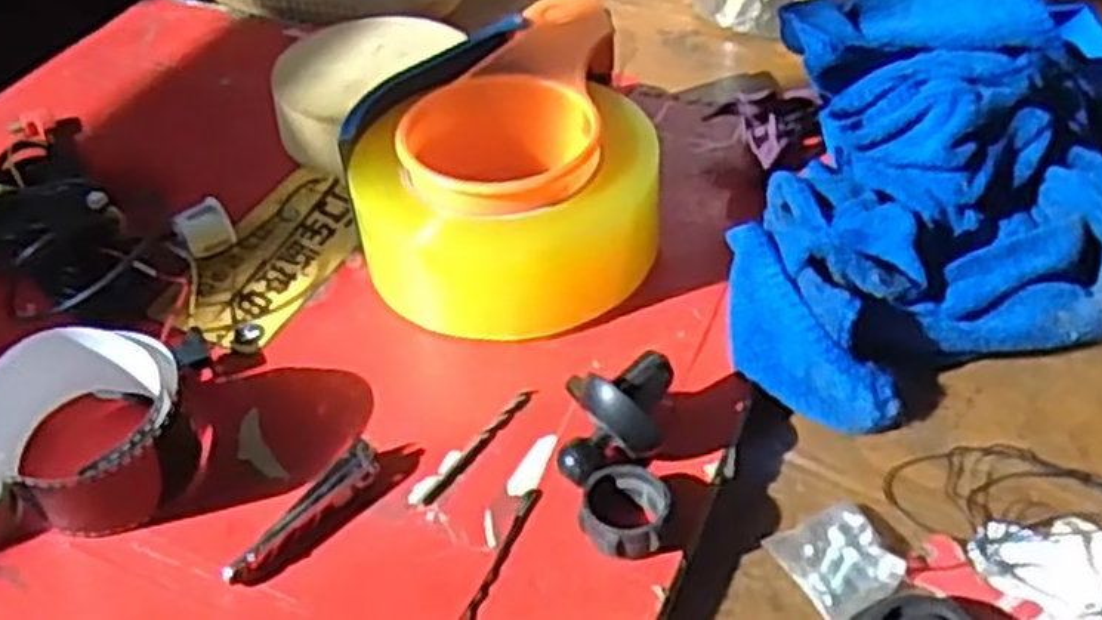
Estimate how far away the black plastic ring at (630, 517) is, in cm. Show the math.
Edges: (629, 463), (629, 559)
Actual size across the view ≈ 3.0 cm
Size in pixels = 559 - 463 = 96 px
Focal length ≈ 1100 px
Distance = focal length · actual size / size in pixels = 1100 · 3.0 / 96 = 34.4 cm
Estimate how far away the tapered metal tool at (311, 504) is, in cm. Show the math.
Edges: (234, 583), (374, 447)
Actual size across the view ≈ 6.3 cm
Size in pixels = √((374 - 234)² + (583 - 447)²) = 195 px
Distance = focal length · actual size / size in pixels = 1100 · 6.3 / 195 = 35.5 cm
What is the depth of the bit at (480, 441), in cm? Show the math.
Edges: (413, 505), (529, 390)
Actual size across the view ≈ 5.6 cm
Size in pixels = √((529 - 413)² + (505 - 390)²) = 163 px
Distance = focal length · actual size / size in pixels = 1100 · 5.6 / 163 = 37.8 cm
